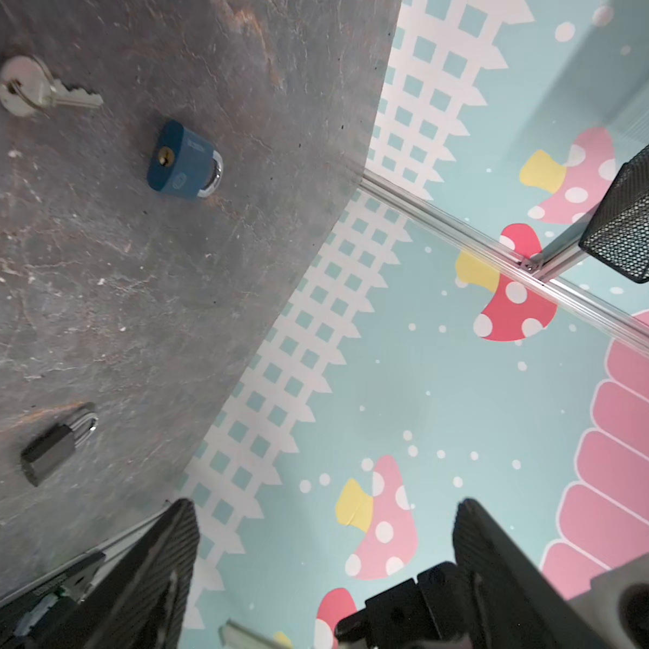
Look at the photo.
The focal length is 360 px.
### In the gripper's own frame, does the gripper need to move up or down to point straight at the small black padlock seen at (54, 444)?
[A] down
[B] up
[A] down

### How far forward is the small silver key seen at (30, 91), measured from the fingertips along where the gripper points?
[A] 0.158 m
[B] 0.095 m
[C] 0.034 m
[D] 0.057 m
[B] 0.095 m

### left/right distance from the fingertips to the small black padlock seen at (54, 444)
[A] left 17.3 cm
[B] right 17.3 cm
[A] left 17.3 cm

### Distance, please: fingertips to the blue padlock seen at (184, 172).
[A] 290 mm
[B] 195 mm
[B] 195 mm

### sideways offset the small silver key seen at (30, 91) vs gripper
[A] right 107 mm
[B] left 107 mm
[B] left 107 mm

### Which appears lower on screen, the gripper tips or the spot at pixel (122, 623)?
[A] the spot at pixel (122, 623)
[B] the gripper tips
[A] the spot at pixel (122, 623)

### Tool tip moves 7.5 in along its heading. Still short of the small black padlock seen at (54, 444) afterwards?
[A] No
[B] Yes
[A] No

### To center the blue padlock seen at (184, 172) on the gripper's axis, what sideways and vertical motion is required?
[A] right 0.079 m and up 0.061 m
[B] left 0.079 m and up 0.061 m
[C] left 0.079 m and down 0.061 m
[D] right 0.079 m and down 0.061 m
[B] left 0.079 m and up 0.061 m

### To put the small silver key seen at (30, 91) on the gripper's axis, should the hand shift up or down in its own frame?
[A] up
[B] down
[A] up

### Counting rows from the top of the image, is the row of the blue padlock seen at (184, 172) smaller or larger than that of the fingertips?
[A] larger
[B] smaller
[B] smaller

